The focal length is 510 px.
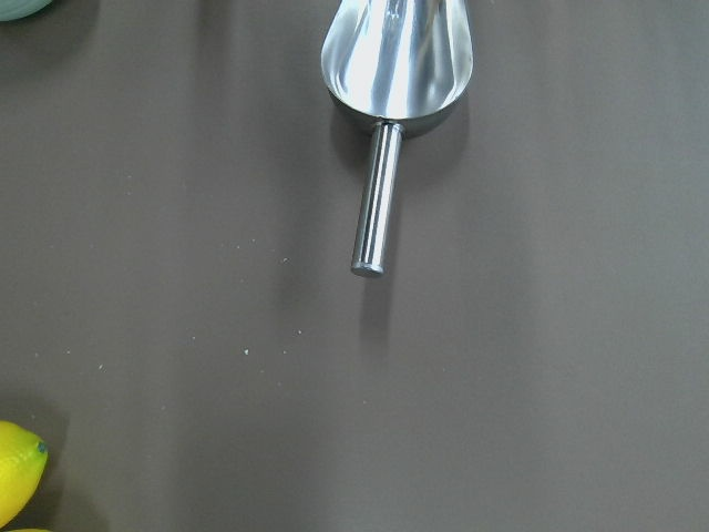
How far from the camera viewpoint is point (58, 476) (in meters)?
0.327

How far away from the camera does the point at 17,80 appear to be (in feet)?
1.236

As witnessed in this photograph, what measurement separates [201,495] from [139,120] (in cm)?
26.0

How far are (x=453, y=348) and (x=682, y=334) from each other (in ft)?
0.478

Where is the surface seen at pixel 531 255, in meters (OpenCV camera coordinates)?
(0.116, -0.006, 0.338)

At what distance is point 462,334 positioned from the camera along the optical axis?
0.332 m

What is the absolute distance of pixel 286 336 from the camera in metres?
0.336

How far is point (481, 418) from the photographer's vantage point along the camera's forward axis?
32.2cm

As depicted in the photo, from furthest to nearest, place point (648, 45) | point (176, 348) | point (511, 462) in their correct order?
1. point (648, 45)
2. point (176, 348)
3. point (511, 462)

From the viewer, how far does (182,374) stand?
1.099 feet

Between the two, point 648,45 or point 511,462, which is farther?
point 648,45

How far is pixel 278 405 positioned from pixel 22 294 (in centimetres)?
19.2

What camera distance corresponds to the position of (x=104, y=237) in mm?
353

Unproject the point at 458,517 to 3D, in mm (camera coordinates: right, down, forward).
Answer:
(62, 154, 313)

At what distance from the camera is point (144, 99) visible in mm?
370

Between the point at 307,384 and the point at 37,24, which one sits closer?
the point at 307,384

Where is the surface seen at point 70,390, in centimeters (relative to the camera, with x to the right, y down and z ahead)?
(-18.8, 8.3, 33.6)

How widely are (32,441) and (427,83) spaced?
0.329 m

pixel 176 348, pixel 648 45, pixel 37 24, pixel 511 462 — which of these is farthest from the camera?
pixel 37 24

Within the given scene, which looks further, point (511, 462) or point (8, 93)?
point (8, 93)

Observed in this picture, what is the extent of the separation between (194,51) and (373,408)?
28.3 centimetres

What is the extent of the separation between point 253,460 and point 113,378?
107 mm

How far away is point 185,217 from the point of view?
1.158 feet
